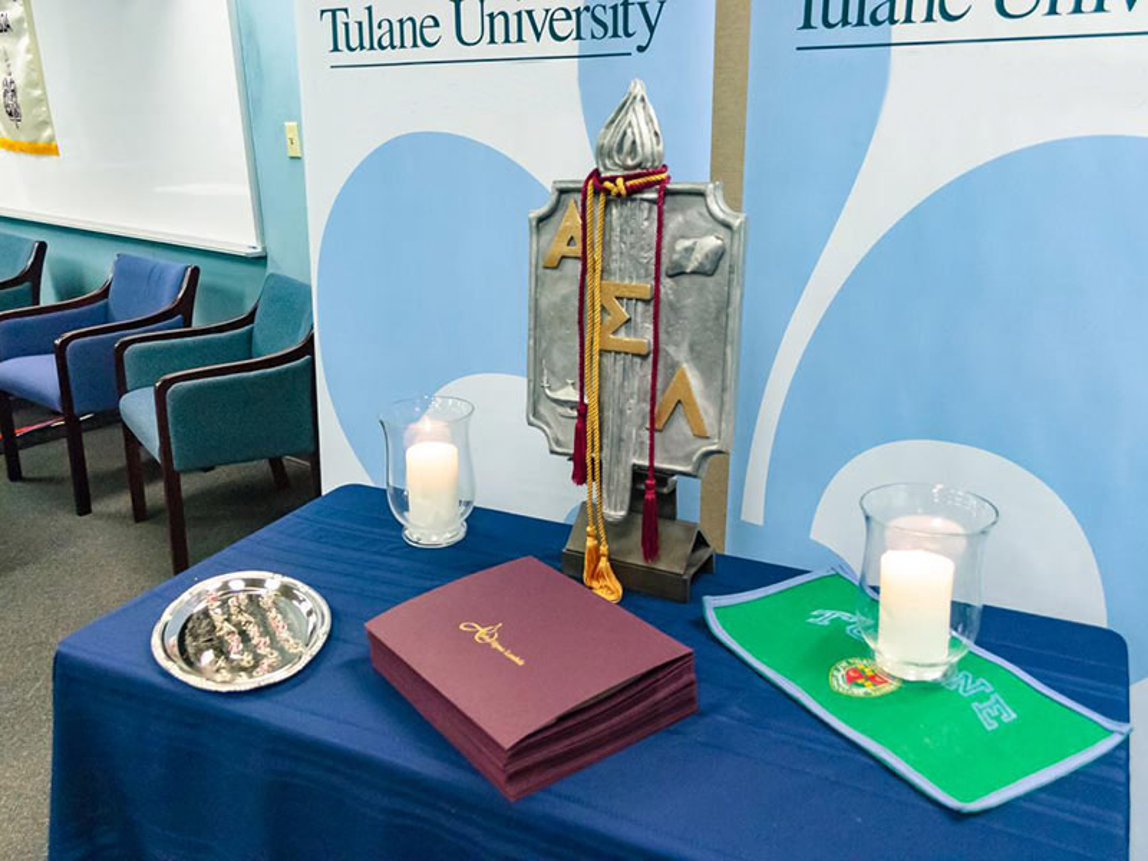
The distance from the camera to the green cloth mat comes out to 1.47 m.
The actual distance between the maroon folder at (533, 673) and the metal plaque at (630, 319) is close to 0.46 m.
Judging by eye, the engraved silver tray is 1.66 m from the camera.
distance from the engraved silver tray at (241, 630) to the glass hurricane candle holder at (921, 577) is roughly 0.81 m
